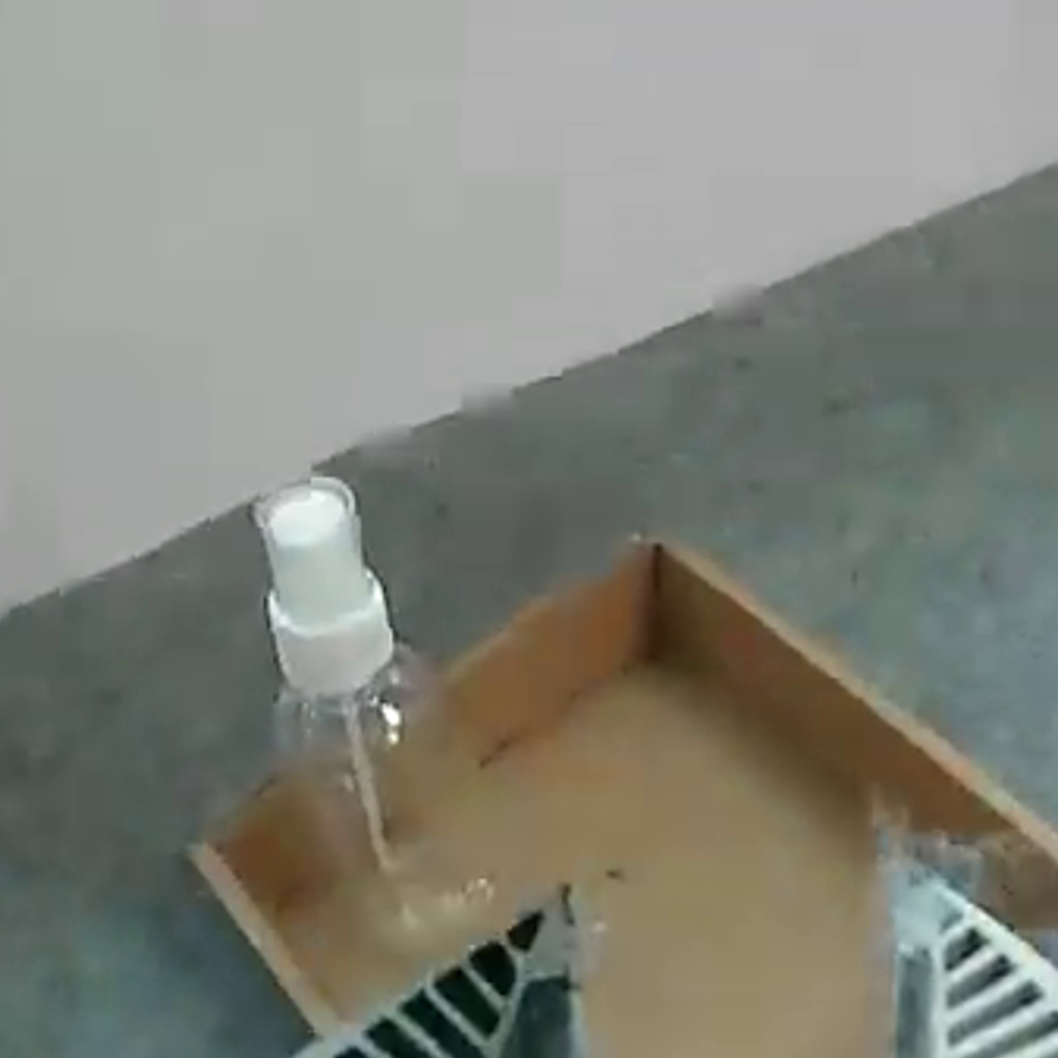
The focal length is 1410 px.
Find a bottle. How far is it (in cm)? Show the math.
Location: (372, 745)
Endpoints: (279, 756), (438, 681)
Span in the image = sqrt((438 - 279)**2 + (756 - 681)**2) = 176 px
Actual span ~ 3.8 cm
Distance = focal length * actual span / span in the image = 1410 * 3.8 / 176 = 30.4 cm
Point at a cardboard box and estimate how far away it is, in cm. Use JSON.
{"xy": [685, 761], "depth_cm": 39.6}
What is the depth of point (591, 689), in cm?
41.5
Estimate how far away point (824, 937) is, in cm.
35.8
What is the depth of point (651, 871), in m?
0.38
